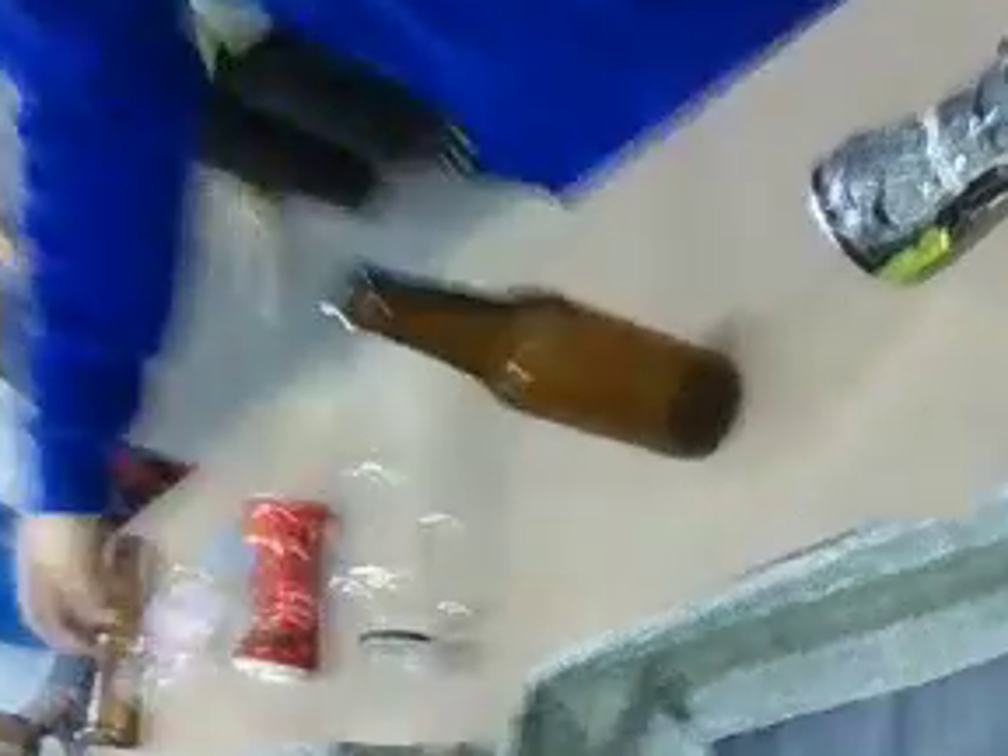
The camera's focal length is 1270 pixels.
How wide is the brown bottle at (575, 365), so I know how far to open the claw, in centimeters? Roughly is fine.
5 centimeters
